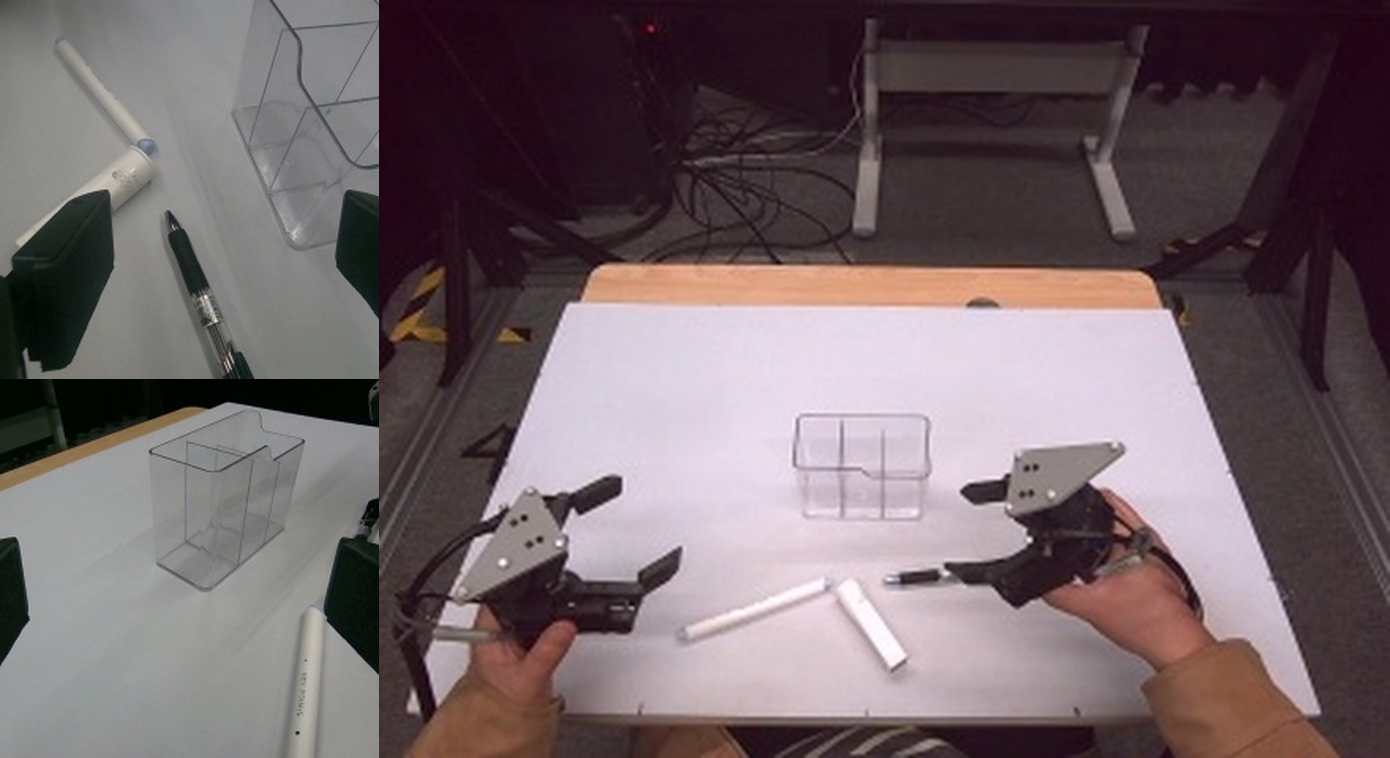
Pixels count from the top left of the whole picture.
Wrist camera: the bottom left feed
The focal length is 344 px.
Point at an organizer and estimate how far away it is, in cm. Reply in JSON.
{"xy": [226, 498], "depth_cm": 23.1}
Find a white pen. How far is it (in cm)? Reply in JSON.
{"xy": [303, 694], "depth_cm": 19.2}
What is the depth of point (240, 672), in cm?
21.8
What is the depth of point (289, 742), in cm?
17.5
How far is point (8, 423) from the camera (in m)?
1.69
